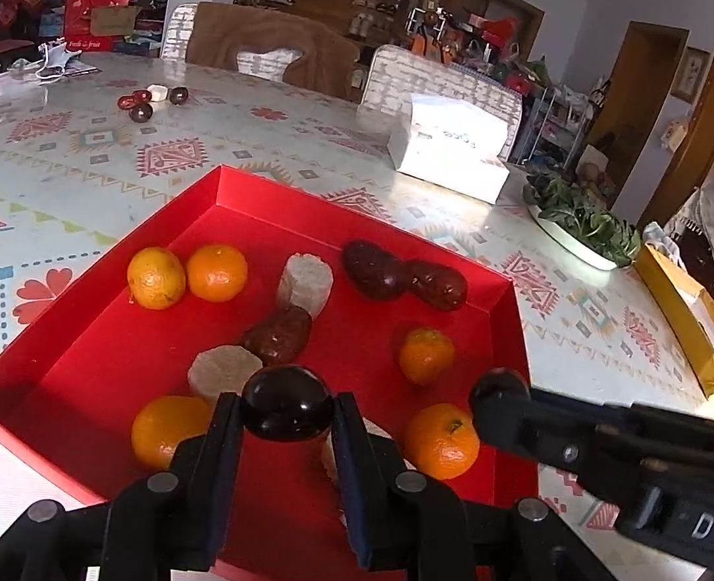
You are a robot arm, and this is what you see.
Operator: camera distance: the point at (18, 216) less than the red tray seen at (106, 338)?
Robot: No
Operator: Ranking the dark round fruit seen at (288, 403) and the point at (533, 105) by distance from the camera, which comes out farther?
Robot: Looks like the point at (533, 105).
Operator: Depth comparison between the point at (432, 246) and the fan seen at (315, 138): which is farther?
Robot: I can't tell, because I don't see any fan.
Operator: tangerines visible?
Robot: Yes
